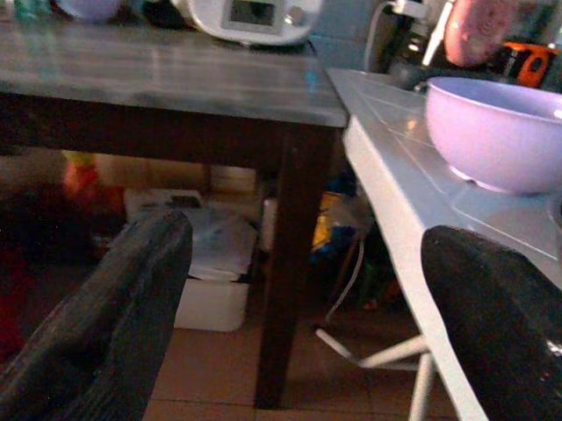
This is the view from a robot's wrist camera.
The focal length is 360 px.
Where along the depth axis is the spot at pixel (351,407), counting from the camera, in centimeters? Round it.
Roughly 85cm.

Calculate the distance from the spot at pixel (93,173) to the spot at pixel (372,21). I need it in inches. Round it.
~33in

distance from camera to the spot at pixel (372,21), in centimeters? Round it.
Somewhere near 73cm.

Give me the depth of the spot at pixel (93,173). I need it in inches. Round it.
About 40in from the camera.

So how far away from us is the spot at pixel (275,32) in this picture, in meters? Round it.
The camera is 0.70m from the spot at pixel (275,32).

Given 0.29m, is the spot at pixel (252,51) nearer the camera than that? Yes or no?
No.

